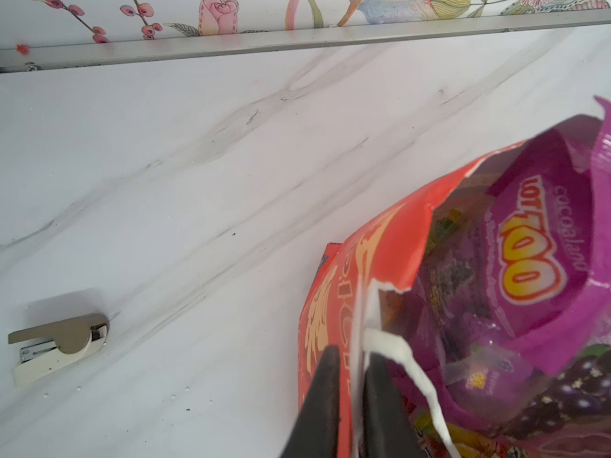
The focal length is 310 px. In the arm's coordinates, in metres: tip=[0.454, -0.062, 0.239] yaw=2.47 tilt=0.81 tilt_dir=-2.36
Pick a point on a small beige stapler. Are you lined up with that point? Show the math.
Small beige stapler: at (77, 336)
Where the gripper would land if it went straight down: (351, 364)
Gap right in the picture ≈ -0.204 m
Gap up in the picture ≈ -0.009 m (measured parallel to the ground, though from here the point appears above the landing spot)
Picture right, in the arm's axes = (cos(yaw), sin(yaw)) = (cos(2.47), sin(2.47)) = (-0.783, 0.622)
Picture up, in the arm's axes = (-sin(yaw), cos(yaw)) = (-0.622, -0.783)
Move = gap right × picture right + gap up × picture up = -0.204 × (-0.783, 0.622) + (-0.009) × (-0.622, -0.783) = (0.165, -0.120) m
Goal = tip + move = (0.454, -0.062) + (0.165, -0.120) = (0.619, -0.182) m
Length of the move = √(0.165² + (-0.120)²) = 0.204 m
Lined up (within 0.02 m)? 0.204 ≥ 0.02, so no
